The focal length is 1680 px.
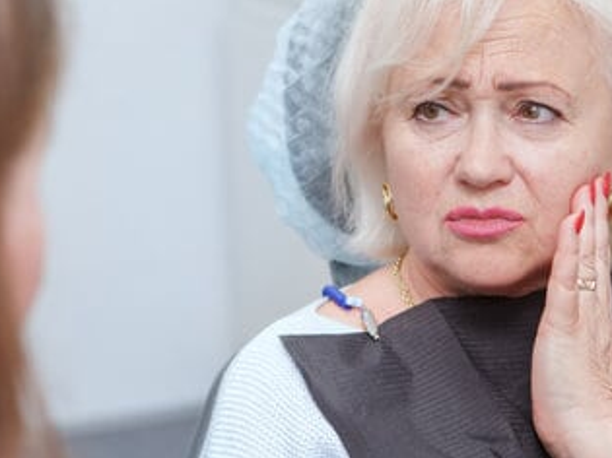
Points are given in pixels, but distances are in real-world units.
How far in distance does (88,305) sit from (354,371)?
2.13 m

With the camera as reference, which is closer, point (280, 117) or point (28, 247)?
point (28, 247)

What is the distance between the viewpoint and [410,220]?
1.51m

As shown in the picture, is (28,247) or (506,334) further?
(506,334)

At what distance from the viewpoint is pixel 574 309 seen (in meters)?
1.44

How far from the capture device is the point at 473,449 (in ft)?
4.69

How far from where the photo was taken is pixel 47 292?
11.3ft

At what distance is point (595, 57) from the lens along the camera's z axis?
1.50 metres

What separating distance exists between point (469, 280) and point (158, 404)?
7.37 ft

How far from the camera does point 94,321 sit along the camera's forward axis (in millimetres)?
3530

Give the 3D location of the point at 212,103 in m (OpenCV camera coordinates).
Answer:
(-0.19, -0.26, 3.51)

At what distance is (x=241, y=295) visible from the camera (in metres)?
3.54

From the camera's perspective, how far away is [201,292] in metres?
3.60

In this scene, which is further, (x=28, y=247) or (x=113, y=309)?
(x=113, y=309)

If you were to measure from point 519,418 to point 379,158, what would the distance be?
0.29m

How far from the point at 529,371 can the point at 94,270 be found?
211cm

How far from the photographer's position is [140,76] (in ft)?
11.3

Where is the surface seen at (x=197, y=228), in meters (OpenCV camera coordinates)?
(-0.23, 0.00, 3.56)

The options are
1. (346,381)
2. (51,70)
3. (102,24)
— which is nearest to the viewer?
(51,70)

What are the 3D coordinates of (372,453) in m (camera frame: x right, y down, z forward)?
(0.05, 0.19, 1.39)

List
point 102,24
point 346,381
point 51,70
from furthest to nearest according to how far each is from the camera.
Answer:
point 102,24
point 346,381
point 51,70

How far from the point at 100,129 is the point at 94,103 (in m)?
0.05

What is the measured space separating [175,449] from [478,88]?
7.10 feet
